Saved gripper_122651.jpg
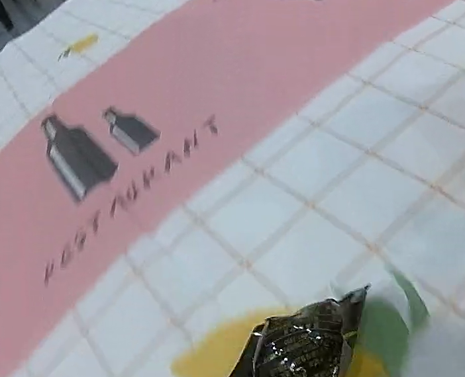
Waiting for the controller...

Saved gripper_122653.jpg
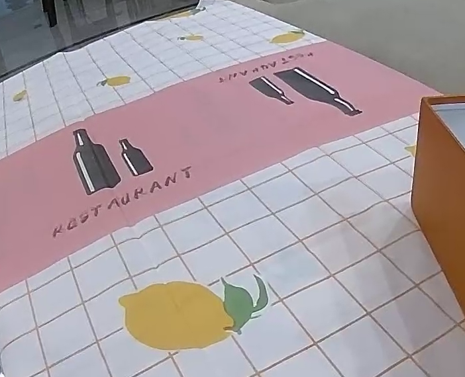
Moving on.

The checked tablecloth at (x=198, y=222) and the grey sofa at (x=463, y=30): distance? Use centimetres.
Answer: 63.0
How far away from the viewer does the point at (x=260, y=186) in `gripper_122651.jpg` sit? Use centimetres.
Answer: 29.1
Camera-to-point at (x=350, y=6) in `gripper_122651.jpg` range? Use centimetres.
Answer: 40.4
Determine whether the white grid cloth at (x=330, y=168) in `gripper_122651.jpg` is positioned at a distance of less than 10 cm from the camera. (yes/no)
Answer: No.
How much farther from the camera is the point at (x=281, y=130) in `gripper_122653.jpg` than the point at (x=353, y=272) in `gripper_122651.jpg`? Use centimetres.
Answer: 35.2
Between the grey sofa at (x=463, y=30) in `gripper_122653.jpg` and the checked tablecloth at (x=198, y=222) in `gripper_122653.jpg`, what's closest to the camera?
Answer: checked tablecloth
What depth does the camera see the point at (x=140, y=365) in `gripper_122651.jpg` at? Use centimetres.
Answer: 24.2
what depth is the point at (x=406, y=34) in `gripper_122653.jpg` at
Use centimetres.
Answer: 79.7
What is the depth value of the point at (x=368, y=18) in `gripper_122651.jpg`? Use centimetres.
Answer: 37.9
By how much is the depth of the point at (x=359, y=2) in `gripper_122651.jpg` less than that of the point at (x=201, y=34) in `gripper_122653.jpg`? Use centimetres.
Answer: 51.8
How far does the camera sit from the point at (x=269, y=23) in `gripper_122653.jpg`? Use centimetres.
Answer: 92.2
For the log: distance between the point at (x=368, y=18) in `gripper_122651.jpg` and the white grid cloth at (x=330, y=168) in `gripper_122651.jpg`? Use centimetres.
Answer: 17.3
